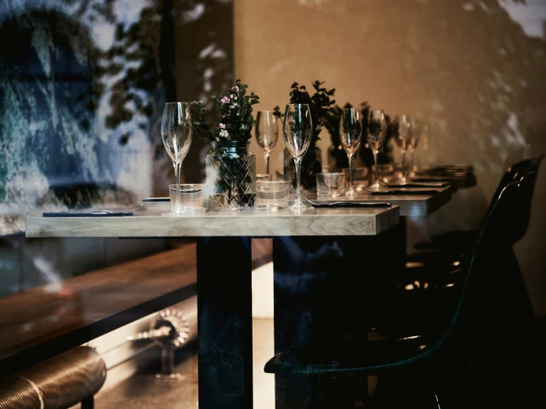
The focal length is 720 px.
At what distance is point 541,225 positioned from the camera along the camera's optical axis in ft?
15.9

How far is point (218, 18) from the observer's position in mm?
5141

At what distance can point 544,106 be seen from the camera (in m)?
4.81

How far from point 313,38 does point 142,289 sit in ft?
9.71

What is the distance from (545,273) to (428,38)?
1.79 meters

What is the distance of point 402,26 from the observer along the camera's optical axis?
5.03 meters

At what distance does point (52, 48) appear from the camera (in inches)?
123

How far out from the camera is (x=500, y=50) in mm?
4869

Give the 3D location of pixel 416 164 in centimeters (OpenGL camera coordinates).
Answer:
(100, 28, -501)

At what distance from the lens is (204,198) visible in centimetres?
167

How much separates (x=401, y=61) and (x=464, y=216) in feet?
3.81

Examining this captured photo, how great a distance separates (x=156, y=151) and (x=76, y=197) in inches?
33.5

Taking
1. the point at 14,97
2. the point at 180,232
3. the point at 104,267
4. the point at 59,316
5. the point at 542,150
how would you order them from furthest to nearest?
the point at 542,150 > the point at 104,267 > the point at 14,97 > the point at 59,316 > the point at 180,232

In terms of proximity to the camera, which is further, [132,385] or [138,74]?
[138,74]

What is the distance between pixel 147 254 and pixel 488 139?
2470 millimetres

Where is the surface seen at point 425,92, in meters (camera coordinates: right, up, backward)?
(1.06, 0.77, -4.99)

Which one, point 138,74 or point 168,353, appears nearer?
point 168,353

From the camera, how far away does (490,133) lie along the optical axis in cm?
490

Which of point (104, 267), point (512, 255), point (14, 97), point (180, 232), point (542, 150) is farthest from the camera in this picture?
point (542, 150)

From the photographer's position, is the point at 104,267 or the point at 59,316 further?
the point at 104,267

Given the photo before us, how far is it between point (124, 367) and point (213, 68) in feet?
8.18

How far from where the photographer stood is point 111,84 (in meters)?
3.69

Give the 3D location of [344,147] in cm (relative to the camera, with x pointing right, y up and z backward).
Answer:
(24, 19, -240)
